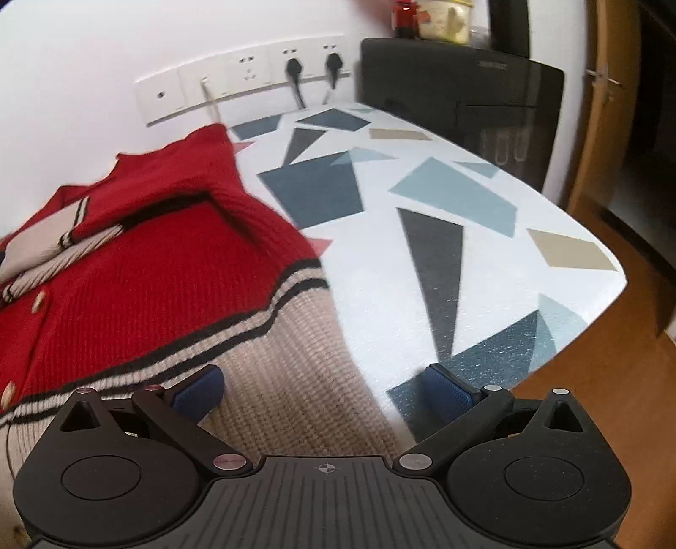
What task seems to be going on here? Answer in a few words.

Folding a piece of clothing

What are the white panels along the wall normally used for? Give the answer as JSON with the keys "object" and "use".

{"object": "wall sockets", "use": "supplying power to plugged-in devices"}

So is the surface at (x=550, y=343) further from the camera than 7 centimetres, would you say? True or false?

True.

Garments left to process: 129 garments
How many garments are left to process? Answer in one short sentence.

There are 129 garments left to process.

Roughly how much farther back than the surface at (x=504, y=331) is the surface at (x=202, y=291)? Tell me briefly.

3.0 centimetres behind.

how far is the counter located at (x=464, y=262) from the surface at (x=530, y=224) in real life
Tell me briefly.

Somewhere around 10.1 centimetres.

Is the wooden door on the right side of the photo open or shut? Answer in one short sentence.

The door is open.

